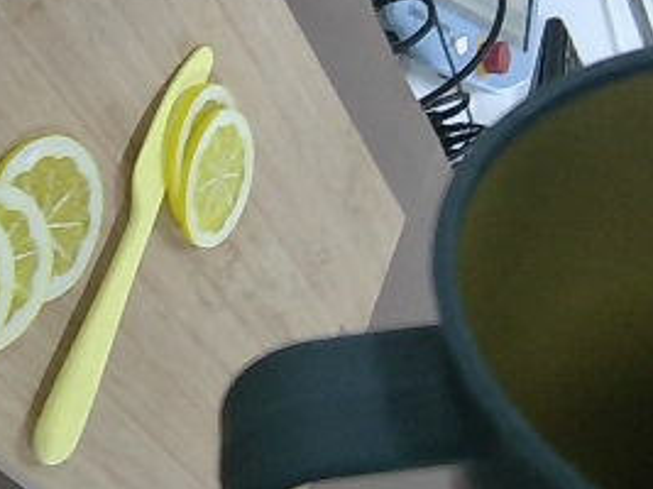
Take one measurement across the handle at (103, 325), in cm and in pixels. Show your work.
True span ≈ 10.1 cm
Edges: (44, 460), (157, 205)
Apparent span = √((157 - 44)² + (460 - 205)²) = 279 px
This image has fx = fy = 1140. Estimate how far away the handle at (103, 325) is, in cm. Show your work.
Distance = focal length × true span / apparent span = 1140 × 10.1 / 279 = 41.3 cm
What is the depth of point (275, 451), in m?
0.11
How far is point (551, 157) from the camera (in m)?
0.13
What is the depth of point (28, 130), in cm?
39.0
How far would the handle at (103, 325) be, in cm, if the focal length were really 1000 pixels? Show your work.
Distance = focal length × true span / apparent span = 1000 × 10.1 / 279 = 36.2 cm
